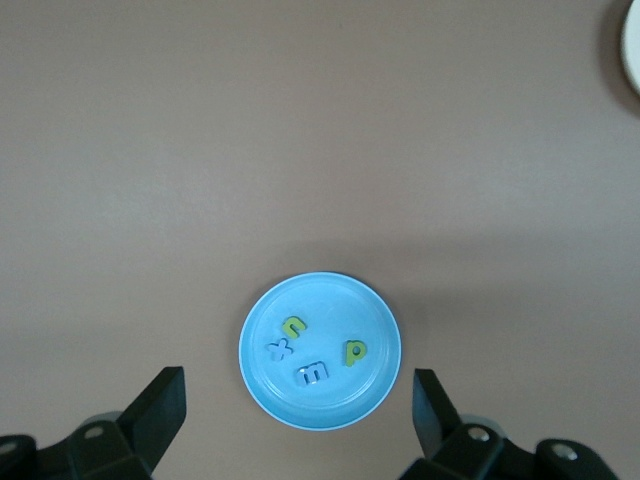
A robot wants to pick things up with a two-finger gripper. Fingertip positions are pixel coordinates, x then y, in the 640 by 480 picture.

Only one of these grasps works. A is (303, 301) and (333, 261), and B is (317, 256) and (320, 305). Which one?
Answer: B

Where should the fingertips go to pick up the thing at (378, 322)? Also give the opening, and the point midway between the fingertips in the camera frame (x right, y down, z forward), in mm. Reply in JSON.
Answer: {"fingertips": [[338, 356], [402, 353]], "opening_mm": 84, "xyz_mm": [61, 143, 500]}

